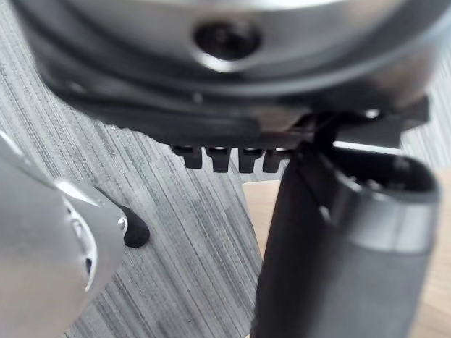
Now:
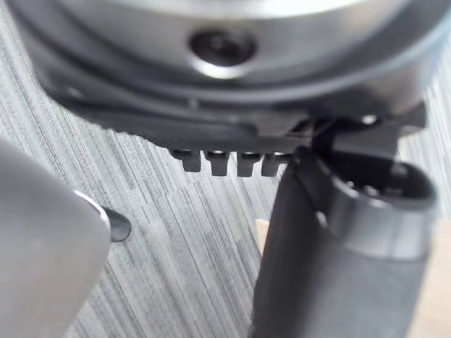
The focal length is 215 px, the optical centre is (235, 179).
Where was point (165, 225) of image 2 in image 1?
[150, 193]
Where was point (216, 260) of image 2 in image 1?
[206, 227]
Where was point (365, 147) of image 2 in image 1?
moved
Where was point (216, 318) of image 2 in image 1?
[211, 287]
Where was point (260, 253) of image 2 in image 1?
[250, 220]
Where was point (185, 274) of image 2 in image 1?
[175, 242]
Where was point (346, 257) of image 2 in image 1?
moved
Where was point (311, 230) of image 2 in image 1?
on the gripper
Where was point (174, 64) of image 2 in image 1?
moved
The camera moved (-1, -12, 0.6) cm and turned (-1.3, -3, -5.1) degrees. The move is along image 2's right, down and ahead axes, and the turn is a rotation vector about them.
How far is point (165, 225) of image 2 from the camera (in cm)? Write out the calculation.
Same point in image 1: (150, 193)
Lens distortion: small
Corrected for the turn = (150, 193) rotated by (1.3, 3, 5.1) degrees = (162, 181)
Shift in y = 181 - 225 = -44 px
Pixels from centre = 181 - 179 = 2 px
Depth = (focal length × move down - pixels from centre × move ahead) / shift = (215 × (-12) - 2 × 0.6) / (-44) = (-2580 - 1.2) / (-44) = -2581.2 / (-44) = 58.7 cm
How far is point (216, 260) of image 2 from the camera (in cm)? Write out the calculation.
Same point in image 1: (206, 227)
Lens distortion: small
Corrected for the turn = (206, 227) rotated by (1.3, 3, 5.1) degrees = (214, 219)
Shift in y = 219 - 260 = -41 px
Pixels from centre = 219 - 179 = 40 px
Depth = (focal length × move down - pixels from centre × move ahead) / shift = (215 × (-12) - 40 × 0.6) / (-41) = (-2580 - 24) / (-41) = -2604 / (-41) = 63.5 cm
